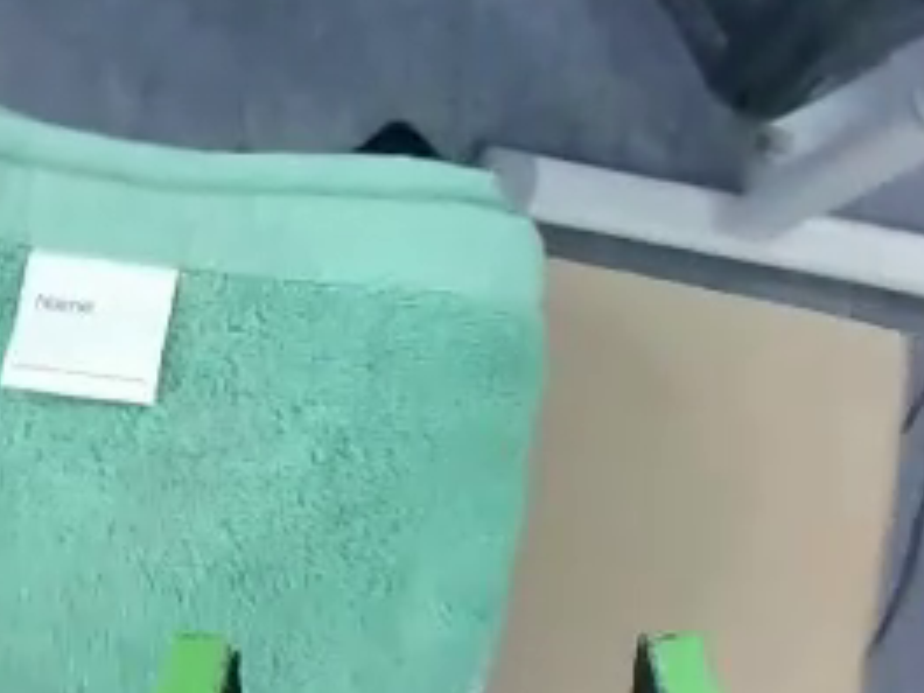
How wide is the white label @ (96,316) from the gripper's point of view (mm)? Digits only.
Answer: 32
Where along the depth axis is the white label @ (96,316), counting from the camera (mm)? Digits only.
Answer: 256
